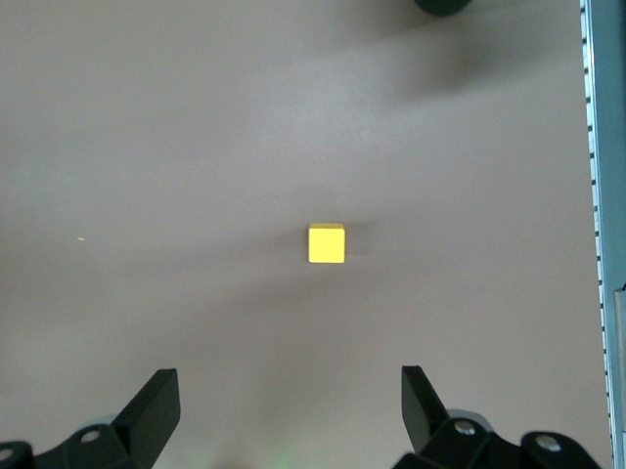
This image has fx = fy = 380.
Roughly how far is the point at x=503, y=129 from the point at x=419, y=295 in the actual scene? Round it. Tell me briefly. 28 centimeters or so.
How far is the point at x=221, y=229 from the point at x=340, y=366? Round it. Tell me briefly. Looks like 30 centimeters.
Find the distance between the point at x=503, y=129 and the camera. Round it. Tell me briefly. Roughly 54 centimeters from the viewpoint.
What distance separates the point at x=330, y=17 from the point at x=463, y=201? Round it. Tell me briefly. Around 33 centimeters, point to point.
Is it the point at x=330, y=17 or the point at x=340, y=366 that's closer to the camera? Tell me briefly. The point at x=330, y=17, it seems.
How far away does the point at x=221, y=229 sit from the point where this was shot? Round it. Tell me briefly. Somewhere near 58 centimeters.
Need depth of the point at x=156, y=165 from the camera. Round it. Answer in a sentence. It's about 57 centimeters away.
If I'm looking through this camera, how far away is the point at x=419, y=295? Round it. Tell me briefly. 60 centimeters from the camera.
